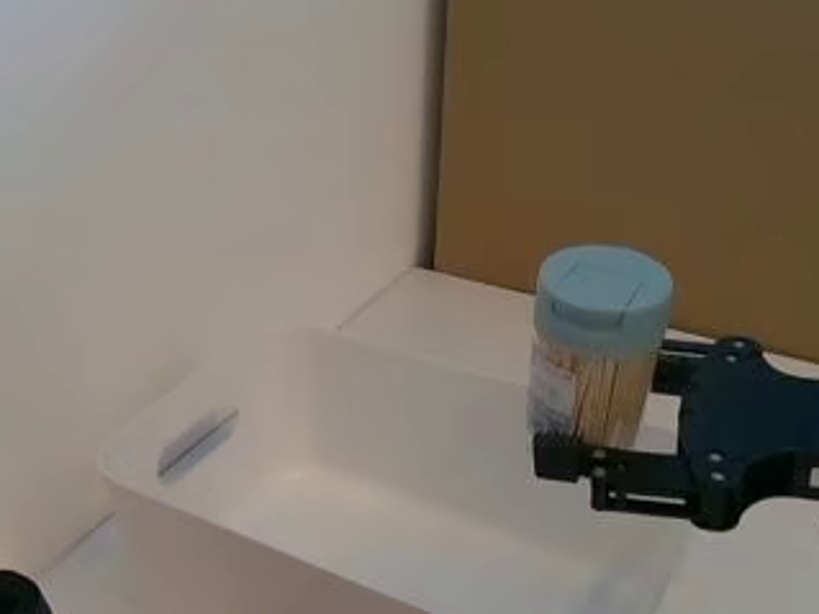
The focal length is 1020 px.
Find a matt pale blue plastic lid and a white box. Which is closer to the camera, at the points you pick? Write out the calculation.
Matt pale blue plastic lid: at (602, 296), depth ≈ 37.3 cm
White box: at (332, 507), depth ≈ 68.5 cm
Depths: 37.3 < 68.5
Answer: matt pale blue plastic lid
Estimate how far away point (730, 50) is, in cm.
77.5
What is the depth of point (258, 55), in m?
0.693
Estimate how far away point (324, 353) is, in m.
0.664
